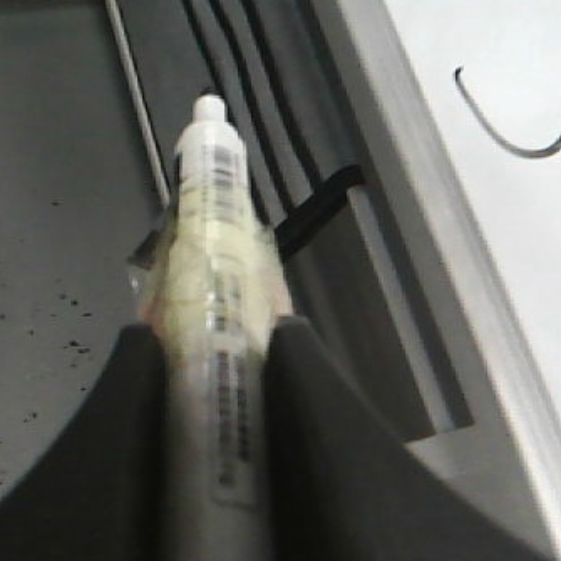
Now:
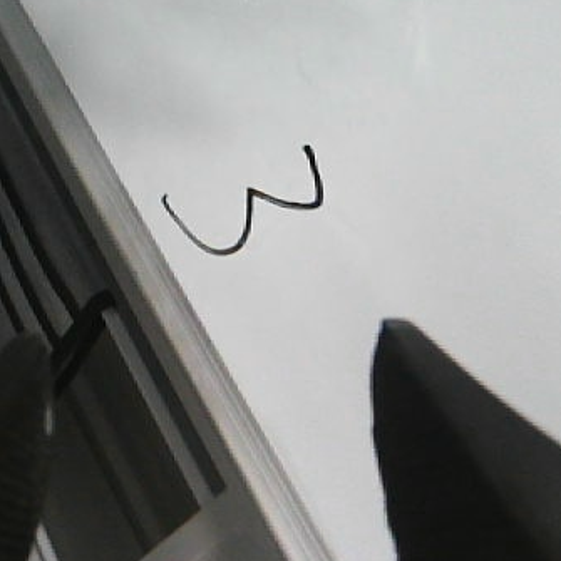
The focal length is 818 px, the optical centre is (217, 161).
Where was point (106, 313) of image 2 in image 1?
[352, 192]
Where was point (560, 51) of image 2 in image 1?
out of view
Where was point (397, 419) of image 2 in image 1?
on the gripper
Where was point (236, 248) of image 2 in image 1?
[550, 152]
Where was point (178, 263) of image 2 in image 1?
[464, 158]
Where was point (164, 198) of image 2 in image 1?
[458, 72]
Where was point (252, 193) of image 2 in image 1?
out of view
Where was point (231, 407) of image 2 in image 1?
[512, 349]
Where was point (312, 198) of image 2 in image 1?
out of view
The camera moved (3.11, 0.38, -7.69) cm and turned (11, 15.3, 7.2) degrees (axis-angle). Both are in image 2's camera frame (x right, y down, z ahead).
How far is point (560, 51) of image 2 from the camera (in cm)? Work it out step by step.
Match in image 1: out of view, so can't triangulate
Depth by eye ≈ 33.9 cm
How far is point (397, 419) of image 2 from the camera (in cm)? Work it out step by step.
Match in image 1: it moves with the camera, so can't triangulate
Depth by eye ≈ 10.2 cm
